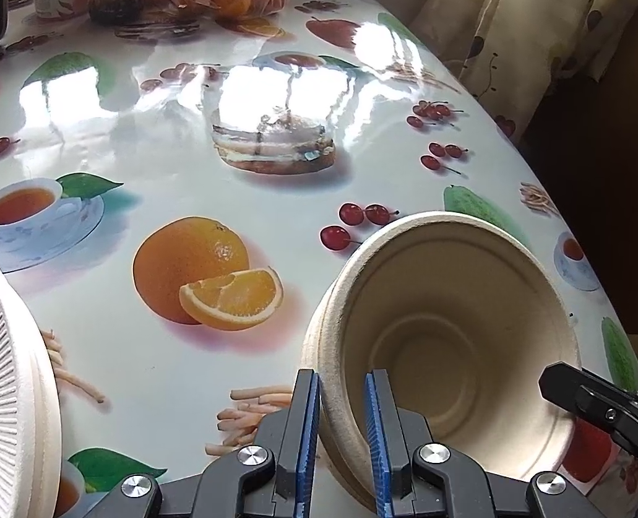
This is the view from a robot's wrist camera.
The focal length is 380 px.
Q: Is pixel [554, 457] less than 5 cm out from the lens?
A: Nope
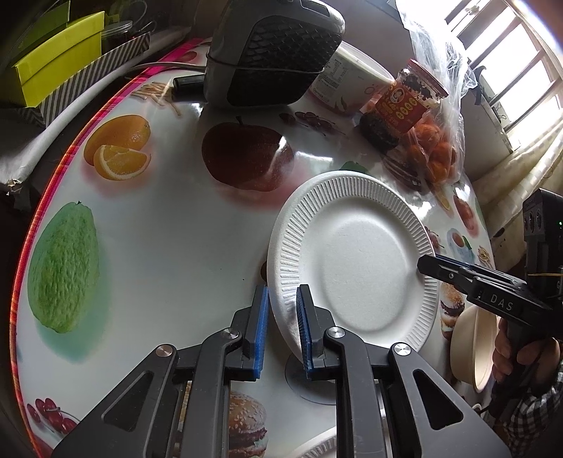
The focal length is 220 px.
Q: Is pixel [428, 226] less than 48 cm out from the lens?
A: Yep
